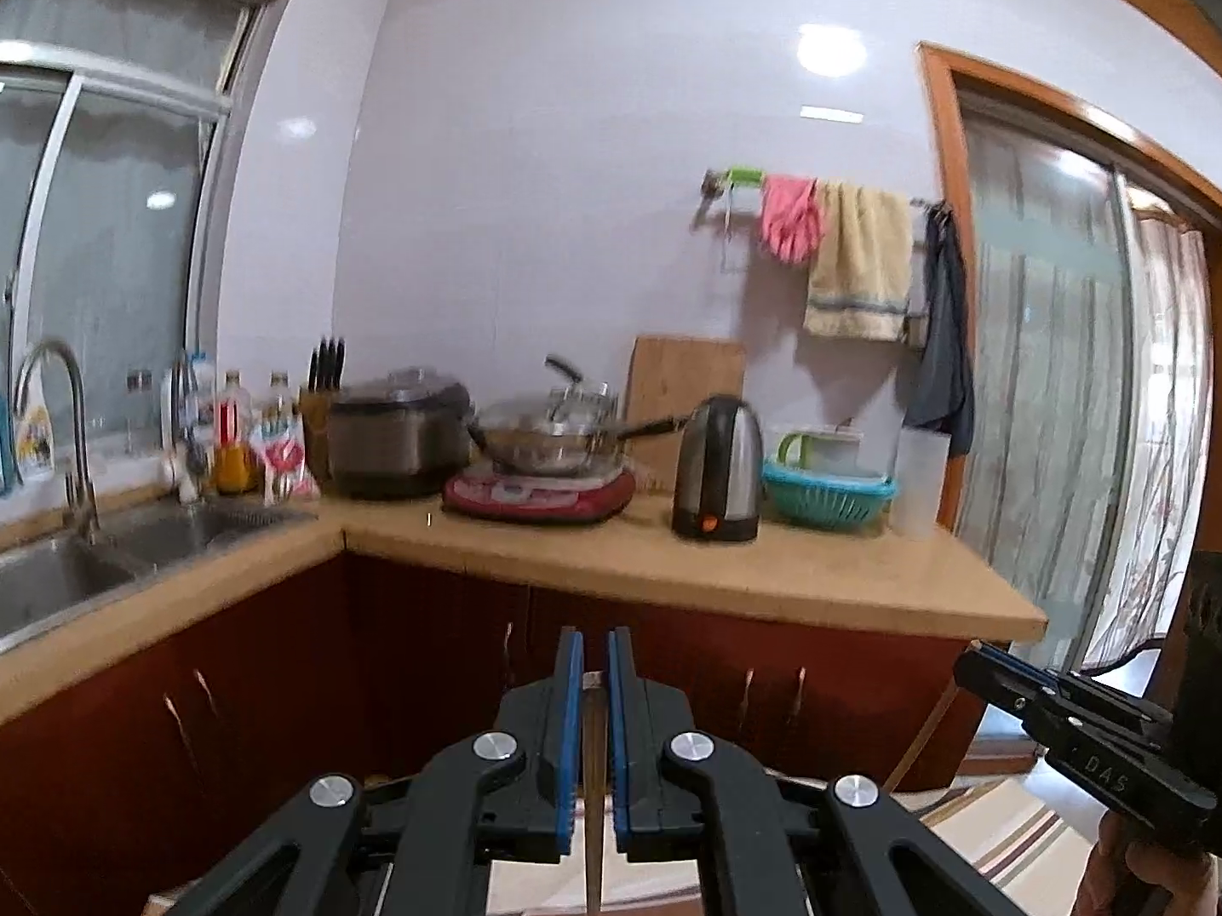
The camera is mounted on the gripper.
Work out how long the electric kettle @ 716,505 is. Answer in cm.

Lengthwise, the electric kettle @ 716,505 comes in at around 23 centimetres.

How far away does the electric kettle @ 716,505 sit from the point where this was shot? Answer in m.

Relative to the camera, the electric kettle @ 716,505 sits at a depth of 0.80 metres.

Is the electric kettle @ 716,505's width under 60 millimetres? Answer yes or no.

No.

